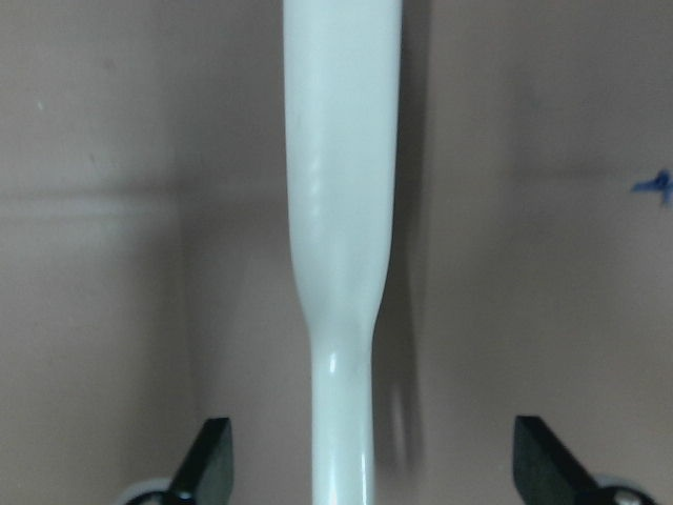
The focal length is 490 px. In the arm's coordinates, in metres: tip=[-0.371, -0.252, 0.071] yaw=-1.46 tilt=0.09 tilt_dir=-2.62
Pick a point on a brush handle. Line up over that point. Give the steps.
Brush handle: pixel (342, 44)
Where the gripper would land: (368, 385)
Gap right in the picture: about -0.007 m
Gap up in the picture: about 0.125 m
Picture right, in the arm's axes = (cos(yaw), sin(yaw)) = (cos(-1.46), sin(-1.46)) = (0.111, -0.994)
Picture up, in the arm's axes = (-sin(yaw), cos(yaw)) = (0.994, 0.111)
Move = gap right * picture right + gap up * picture up = -0.007 * (0.111, -0.994) + 0.125 * (0.994, 0.111) = (0.123, 0.021) m
New position = tip + move = (-0.371, -0.252) + (0.123, 0.021) = (-0.248, -0.231) m
Length of the move = sqrt(0.123^2 + 0.021^2) = 0.125 m
Already lined up (within 0.02 m)? 0.125 >= 0.02, so no
